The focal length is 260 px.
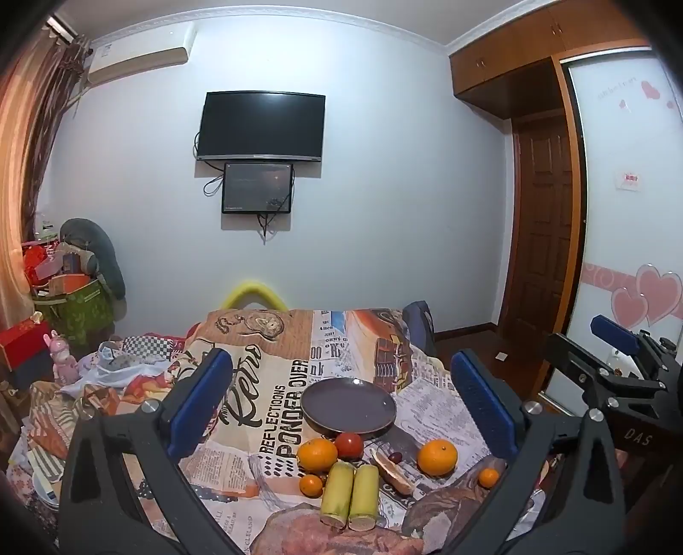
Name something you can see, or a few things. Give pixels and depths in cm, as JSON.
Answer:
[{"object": "small orange", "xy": [487, 476], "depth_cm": 27.5}]

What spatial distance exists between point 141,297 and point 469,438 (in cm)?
177.1

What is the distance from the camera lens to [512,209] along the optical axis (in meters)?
1.94

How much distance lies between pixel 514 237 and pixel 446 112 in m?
1.20

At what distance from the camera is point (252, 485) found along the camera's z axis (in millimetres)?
272

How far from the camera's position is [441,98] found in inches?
62.96

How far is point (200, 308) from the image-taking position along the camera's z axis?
56.71 inches

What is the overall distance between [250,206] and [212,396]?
140.1 cm

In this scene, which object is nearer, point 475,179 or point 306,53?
point 306,53

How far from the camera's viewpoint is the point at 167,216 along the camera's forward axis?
126.9 centimetres

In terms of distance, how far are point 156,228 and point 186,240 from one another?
0.22 metres

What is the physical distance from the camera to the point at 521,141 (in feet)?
5.59

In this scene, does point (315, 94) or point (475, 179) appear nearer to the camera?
point (315, 94)

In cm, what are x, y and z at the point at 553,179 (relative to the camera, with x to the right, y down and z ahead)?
(167.4, -75.3, 147.1)

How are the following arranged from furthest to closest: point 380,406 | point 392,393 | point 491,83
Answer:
point 491,83
point 392,393
point 380,406

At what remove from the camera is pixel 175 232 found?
130.4 cm

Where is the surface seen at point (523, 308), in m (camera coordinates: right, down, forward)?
(1.562, 0.288, 1.856)

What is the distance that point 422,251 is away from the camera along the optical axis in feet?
5.95
